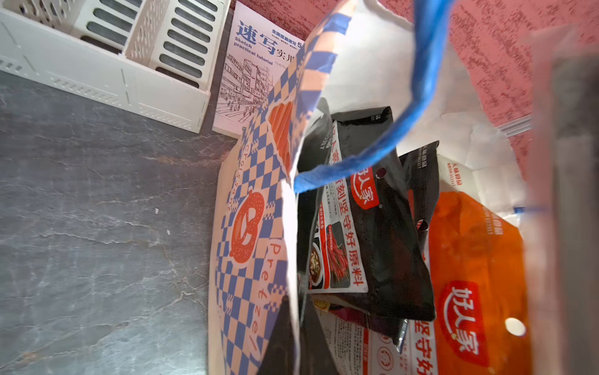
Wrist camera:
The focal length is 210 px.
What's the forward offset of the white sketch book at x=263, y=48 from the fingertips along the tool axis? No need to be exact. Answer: 41 cm.
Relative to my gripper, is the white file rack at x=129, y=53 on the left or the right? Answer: Left.
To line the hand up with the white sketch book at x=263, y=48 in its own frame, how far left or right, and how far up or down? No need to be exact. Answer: Left 7 cm, then up 13 cm.
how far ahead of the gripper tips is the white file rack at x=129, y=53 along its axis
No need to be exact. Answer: 20 cm.
